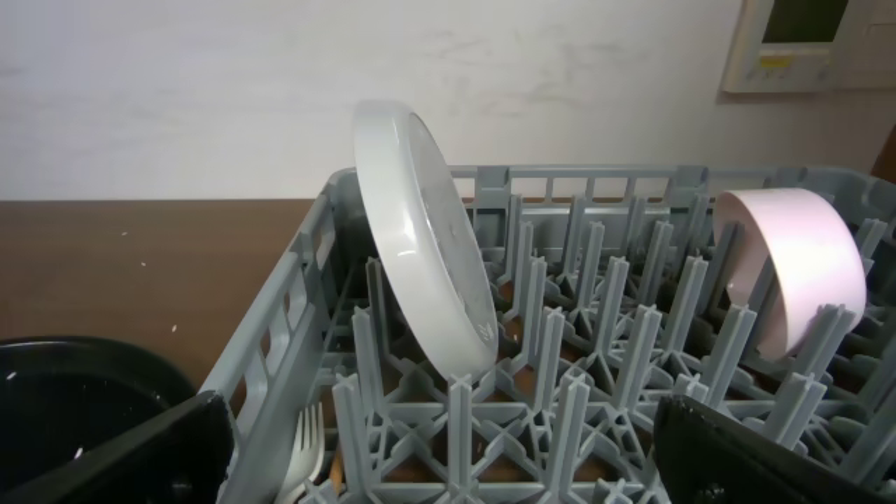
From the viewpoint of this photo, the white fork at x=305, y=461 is 0.25 meters away.
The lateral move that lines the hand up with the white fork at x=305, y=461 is 0.08 meters left.
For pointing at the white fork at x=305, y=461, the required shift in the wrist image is down.
